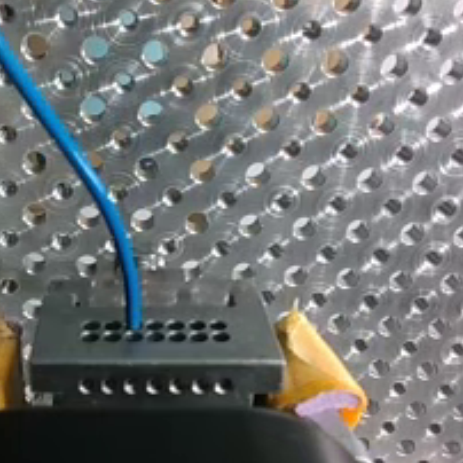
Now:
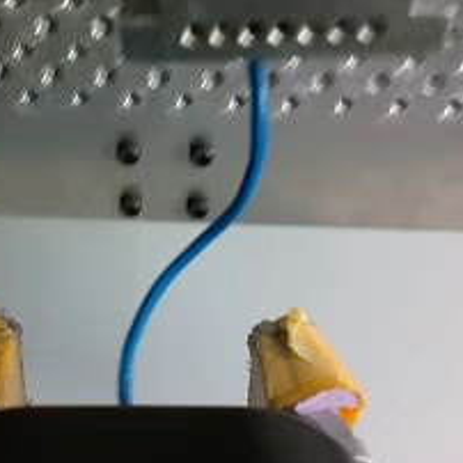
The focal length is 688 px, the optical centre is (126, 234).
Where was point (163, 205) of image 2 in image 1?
out of view
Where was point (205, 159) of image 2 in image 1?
out of view
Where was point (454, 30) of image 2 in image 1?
hidden
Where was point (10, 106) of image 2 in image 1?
out of view
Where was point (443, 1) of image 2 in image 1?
hidden
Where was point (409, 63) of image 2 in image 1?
hidden
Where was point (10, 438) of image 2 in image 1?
on the gripper
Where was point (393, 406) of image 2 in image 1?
out of view
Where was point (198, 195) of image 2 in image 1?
out of view
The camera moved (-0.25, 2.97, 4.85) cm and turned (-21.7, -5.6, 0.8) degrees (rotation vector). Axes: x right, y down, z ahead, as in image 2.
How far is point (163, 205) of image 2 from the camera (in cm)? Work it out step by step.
Same point in image 1: out of view, so can't triangulate
Estimated depth ≈ 30.6 cm
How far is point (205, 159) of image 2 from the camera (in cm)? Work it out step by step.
Same point in image 1: out of view, so can't triangulate
Estimated depth ≈ 28.5 cm
